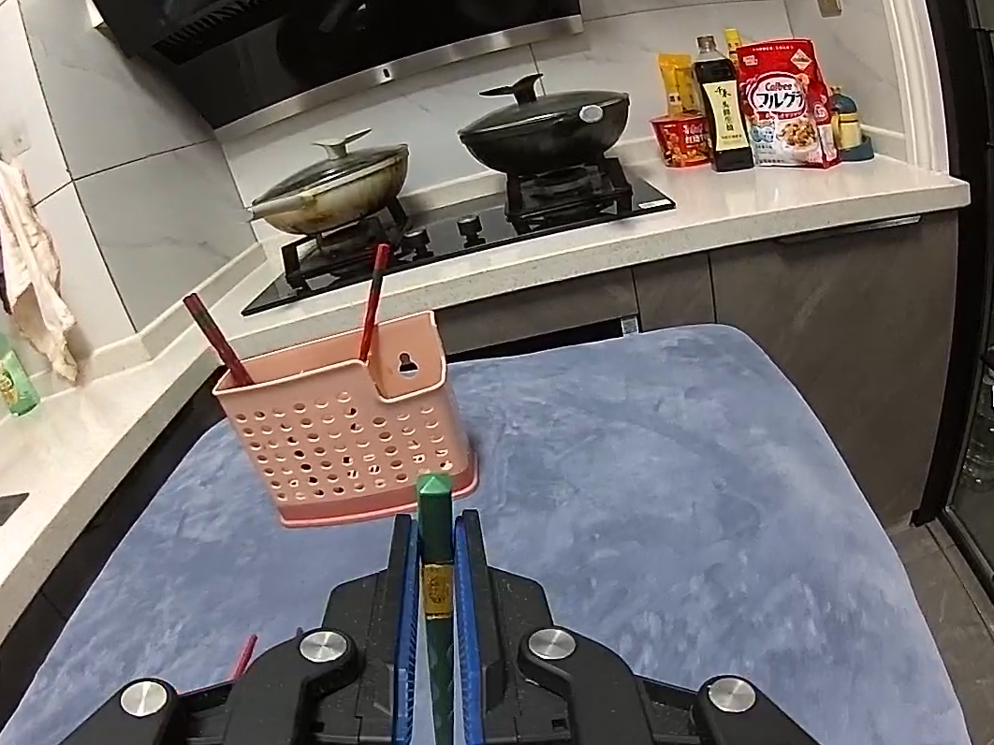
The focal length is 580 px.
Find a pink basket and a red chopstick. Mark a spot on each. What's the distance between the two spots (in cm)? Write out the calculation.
Pink basket: at (339, 434), depth ≈ 45.7 cm
Red chopstick: at (193, 304), depth ≈ 47.9 cm
Difference in the image plane ≈ 17.8 cm
Depth difference = 47.9 - 45.7 = 2.2 cm
Straight-line distance = sqrt(difference in the image plane^2 + depth difference^2) = sqrt(17.8^2 + 2.2^2) = 17.9 cm
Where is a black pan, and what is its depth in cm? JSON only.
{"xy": [541, 135], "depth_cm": 87.4}
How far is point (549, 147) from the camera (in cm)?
89.5
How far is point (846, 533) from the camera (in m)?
0.314
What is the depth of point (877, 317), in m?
0.768
